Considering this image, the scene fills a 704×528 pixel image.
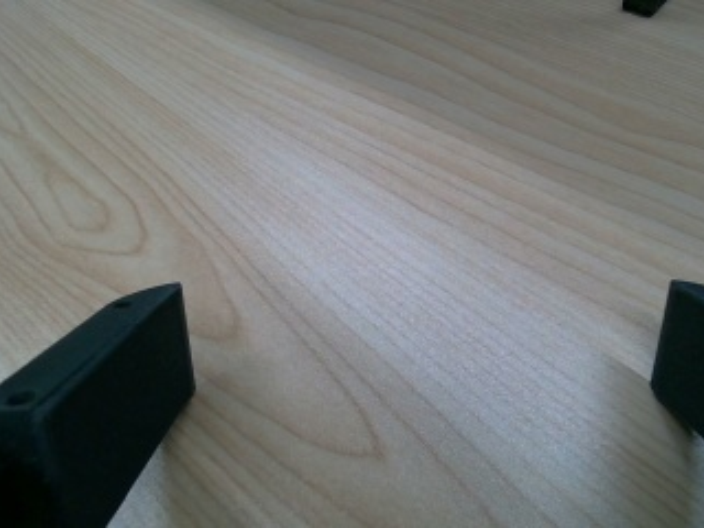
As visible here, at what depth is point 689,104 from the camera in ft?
0.616

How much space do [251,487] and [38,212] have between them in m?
0.117

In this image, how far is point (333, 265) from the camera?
14.5 cm

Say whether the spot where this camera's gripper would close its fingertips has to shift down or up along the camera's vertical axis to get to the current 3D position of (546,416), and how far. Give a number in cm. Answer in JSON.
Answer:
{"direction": "down", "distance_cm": 3.2}

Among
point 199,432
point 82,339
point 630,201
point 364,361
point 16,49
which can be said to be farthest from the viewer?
point 16,49

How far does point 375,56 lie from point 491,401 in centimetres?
16.0

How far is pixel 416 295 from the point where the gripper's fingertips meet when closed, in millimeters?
26

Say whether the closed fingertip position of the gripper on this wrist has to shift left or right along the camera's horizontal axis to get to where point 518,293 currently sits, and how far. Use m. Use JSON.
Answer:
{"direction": "right", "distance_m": 0.034}

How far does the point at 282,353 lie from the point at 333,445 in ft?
0.092

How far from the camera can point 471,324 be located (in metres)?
0.132

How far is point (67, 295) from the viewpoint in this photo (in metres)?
0.142

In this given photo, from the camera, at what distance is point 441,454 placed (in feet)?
0.367

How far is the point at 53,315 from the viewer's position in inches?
5.44

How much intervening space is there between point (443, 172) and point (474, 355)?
69mm

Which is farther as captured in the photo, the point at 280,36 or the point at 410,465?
the point at 280,36

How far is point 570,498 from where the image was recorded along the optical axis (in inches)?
4.14

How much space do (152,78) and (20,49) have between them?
0.070 meters

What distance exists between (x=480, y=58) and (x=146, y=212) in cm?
15.4

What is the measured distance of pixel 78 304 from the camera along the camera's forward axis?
14.0 centimetres

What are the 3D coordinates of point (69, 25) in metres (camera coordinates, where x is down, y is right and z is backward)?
(-0.115, -0.136, -0.235)

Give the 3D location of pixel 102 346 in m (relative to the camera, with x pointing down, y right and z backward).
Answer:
(0.012, -0.035, -0.069)

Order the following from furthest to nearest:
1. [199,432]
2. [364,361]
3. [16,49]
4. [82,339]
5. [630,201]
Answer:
[16,49] → [630,201] → [364,361] → [199,432] → [82,339]

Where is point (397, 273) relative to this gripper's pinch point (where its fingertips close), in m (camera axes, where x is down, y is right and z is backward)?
(-0.003, -0.001, -0.030)

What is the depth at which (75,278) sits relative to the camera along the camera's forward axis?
0.478 feet

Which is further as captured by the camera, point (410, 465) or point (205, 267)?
point (205, 267)

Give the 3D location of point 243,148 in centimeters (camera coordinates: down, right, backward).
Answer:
(-4.2, -4.0, -17.7)

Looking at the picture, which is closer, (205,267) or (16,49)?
(205,267)
